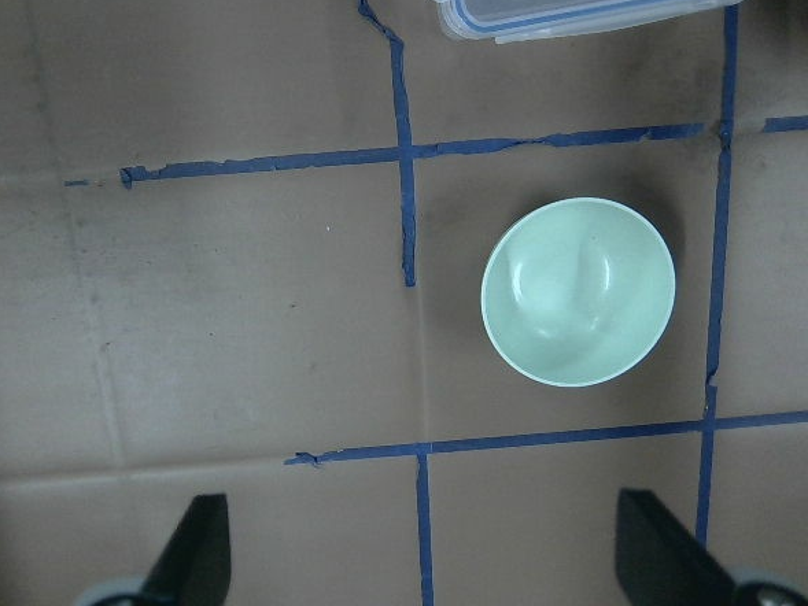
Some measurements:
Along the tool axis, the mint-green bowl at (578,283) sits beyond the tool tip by 13.1 in.
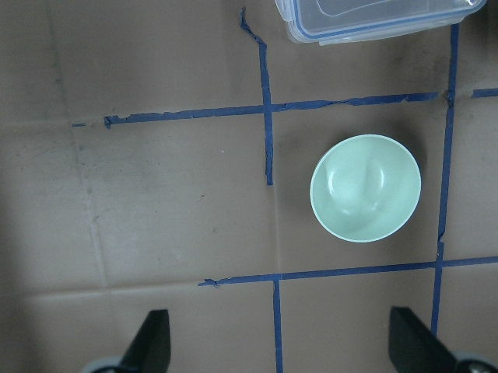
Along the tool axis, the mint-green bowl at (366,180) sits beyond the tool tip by 13.0 in.
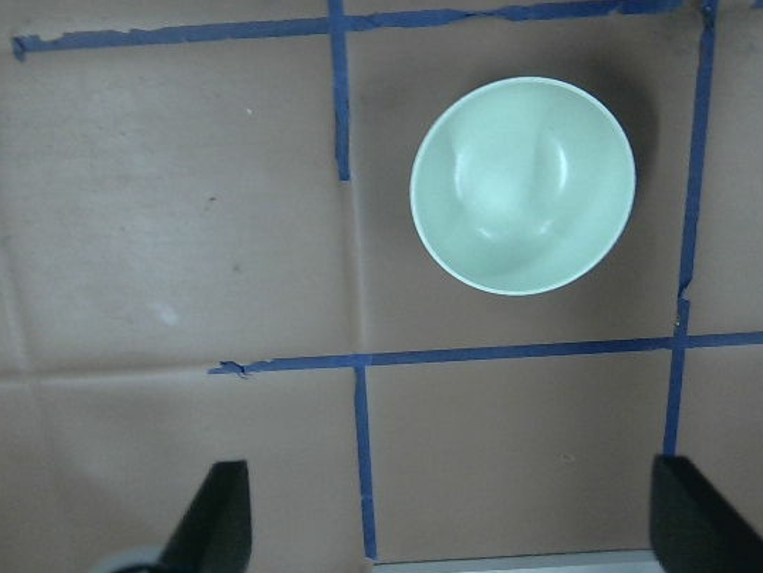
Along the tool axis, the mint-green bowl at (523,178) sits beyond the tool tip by 11.6 in.
